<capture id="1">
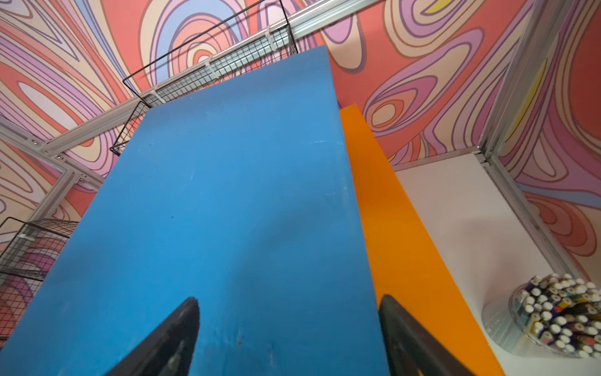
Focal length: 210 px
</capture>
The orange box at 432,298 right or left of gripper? right
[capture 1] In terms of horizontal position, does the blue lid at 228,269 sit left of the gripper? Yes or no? yes
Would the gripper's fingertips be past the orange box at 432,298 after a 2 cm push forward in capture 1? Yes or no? no
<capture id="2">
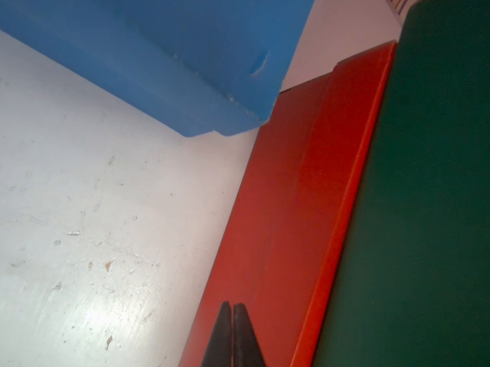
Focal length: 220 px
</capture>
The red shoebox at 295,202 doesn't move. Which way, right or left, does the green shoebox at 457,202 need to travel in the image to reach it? left
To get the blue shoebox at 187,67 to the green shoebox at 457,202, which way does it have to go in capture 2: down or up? down
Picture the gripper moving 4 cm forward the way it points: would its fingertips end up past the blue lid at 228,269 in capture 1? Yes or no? yes
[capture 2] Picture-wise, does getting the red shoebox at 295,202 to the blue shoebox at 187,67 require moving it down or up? up
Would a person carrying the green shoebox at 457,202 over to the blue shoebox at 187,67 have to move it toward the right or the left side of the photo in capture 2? left
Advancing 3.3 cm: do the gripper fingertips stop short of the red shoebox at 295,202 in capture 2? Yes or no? yes
